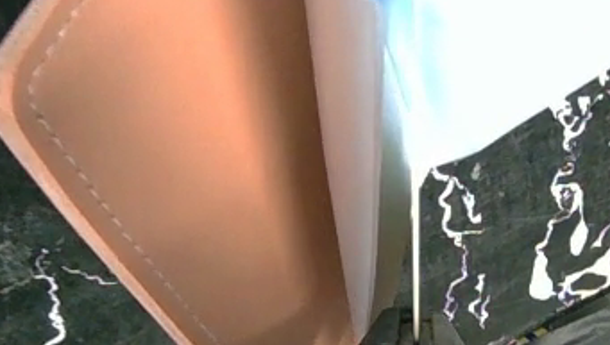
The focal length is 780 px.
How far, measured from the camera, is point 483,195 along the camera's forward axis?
8.40 inches

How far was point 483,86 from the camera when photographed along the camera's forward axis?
0.575 ft

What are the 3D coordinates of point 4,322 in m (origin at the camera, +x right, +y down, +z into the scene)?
(-0.065, 0.034, 0.180)

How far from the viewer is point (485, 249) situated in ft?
0.750

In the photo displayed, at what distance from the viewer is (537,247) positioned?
237 mm

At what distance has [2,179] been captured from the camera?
16.0 centimetres

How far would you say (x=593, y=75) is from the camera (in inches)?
7.31

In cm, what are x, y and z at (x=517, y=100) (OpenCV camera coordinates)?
(5.1, -1.7, 18.1)

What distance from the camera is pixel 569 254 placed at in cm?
24.7

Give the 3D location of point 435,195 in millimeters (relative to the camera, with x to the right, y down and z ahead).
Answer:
(36, 6, 206)

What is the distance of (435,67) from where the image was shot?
0.550 ft

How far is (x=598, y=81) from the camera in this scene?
0.202 meters
